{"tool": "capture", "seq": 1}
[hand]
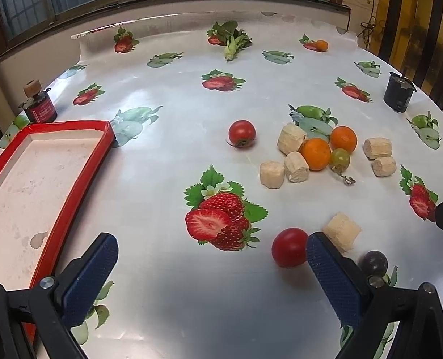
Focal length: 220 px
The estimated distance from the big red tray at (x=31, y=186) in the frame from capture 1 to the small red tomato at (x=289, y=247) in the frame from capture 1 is 31.5 cm.
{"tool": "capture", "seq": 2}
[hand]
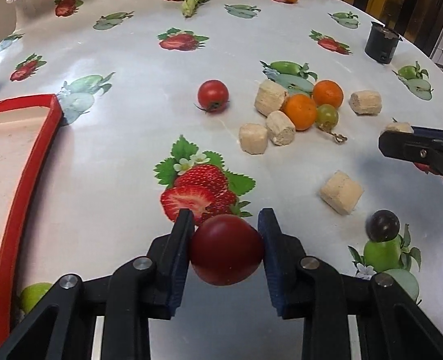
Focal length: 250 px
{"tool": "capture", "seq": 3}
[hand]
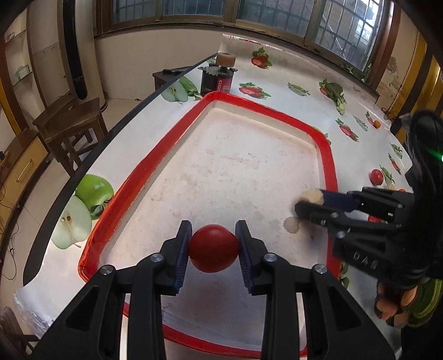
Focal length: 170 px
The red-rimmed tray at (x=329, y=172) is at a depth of 19.2 cm.
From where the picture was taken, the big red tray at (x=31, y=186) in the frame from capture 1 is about 21.9 cm away.
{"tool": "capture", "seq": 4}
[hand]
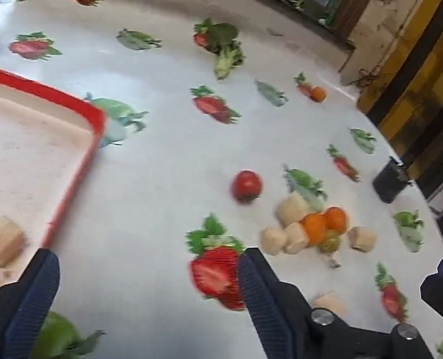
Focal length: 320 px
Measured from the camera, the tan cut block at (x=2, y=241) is 15.6 cm away.
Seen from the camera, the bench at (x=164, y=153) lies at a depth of 32.5 cm.
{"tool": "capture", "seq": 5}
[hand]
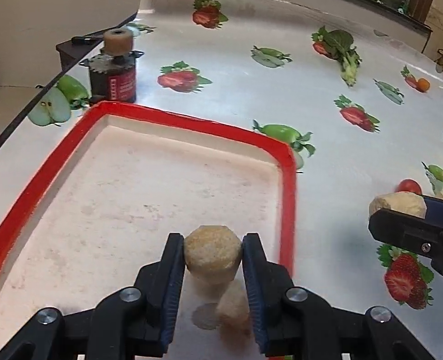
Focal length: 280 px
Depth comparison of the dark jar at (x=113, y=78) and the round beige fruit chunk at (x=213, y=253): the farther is the dark jar.
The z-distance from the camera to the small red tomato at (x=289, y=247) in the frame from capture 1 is 15.8 cm.
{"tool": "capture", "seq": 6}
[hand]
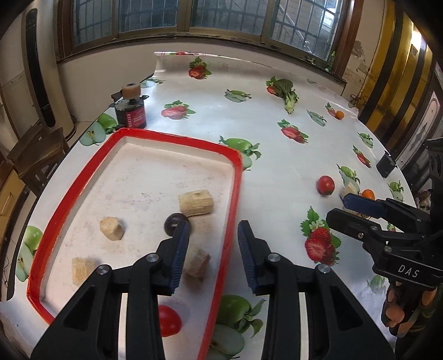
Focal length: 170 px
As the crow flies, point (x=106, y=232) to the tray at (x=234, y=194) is 15.5 cm.
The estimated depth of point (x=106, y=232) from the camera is 15.3 cm.
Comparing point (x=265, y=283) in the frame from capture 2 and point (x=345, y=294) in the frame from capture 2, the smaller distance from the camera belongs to point (x=345, y=294) in the frame from capture 2.
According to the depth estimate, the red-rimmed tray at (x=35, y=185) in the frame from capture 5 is 18.9 cm from the camera.
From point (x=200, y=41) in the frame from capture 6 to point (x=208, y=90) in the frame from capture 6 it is 94.0 cm.
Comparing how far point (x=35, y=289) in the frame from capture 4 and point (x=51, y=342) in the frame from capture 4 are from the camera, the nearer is point (x=35, y=289) in the frame from capture 4.
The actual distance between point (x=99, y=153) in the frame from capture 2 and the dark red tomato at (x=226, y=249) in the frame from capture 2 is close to 16.6 cm.
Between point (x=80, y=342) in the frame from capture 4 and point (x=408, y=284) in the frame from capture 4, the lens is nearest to point (x=80, y=342) in the frame from capture 4.
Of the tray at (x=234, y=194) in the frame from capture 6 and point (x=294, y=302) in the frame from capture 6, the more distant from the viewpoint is the tray at (x=234, y=194) in the frame from capture 6.
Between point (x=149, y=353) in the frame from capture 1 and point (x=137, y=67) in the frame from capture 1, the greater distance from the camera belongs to point (x=137, y=67) in the frame from capture 1.
